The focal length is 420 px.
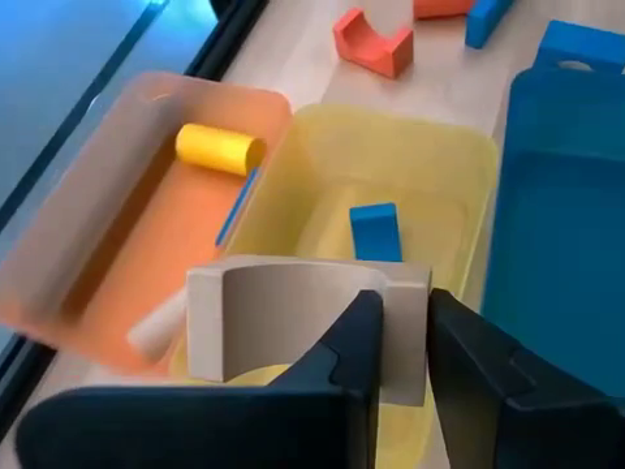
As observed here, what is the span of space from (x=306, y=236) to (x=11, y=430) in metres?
0.227

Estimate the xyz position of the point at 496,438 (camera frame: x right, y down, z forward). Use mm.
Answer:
(27, 30, 59)

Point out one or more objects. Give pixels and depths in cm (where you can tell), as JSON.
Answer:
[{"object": "orange tray", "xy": [91, 235], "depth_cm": 30.6}, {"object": "blue block", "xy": [374, 231], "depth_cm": 26.1}, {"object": "pale wooden arch block", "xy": [285, 319]}, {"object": "yellow cylinder", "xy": [216, 147], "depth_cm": 31.2}, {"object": "yellow tray", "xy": [462, 149], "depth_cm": 24.2}]

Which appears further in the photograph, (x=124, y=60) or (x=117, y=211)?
(x=124, y=60)

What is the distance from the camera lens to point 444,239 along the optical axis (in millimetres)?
275

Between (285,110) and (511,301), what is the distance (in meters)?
0.185

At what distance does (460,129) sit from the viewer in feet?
0.759

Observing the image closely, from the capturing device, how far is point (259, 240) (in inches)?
10.01

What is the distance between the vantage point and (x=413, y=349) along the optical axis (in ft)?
0.302

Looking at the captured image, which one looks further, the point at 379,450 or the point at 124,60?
the point at 124,60

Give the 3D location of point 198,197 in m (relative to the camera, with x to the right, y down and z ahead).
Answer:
(-0.086, -0.028, 0.333)

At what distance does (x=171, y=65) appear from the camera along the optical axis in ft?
5.569

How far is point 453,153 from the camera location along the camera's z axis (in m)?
0.248

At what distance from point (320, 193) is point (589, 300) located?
0.618ft

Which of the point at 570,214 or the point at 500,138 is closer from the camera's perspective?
the point at 570,214

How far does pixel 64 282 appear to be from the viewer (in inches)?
11.59

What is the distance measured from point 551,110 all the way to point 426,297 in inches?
8.97

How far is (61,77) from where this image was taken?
1.800 m
